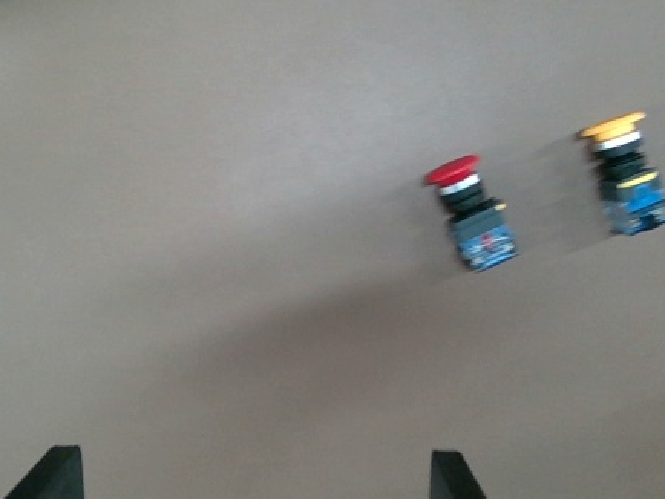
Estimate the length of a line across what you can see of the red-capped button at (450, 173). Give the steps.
True size ≈ 3.7 cm
Opposite edges: (429, 183), (479, 160)
Apparent size = √((479 - 429)² + (183 - 160)²) = 55 px
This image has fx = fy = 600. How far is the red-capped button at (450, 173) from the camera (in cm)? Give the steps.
Depth = focal length × true size / apparent size = 600 × 3.7 / 55 = 40.4 cm
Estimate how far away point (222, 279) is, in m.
0.463
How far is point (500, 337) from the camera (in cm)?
45.3
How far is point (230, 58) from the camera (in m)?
0.440
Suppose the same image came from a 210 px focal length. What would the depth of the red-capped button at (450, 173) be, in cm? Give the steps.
Depth = focal length × true size / apparent size = 210 × 3.7 / 55 = 14.1 cm
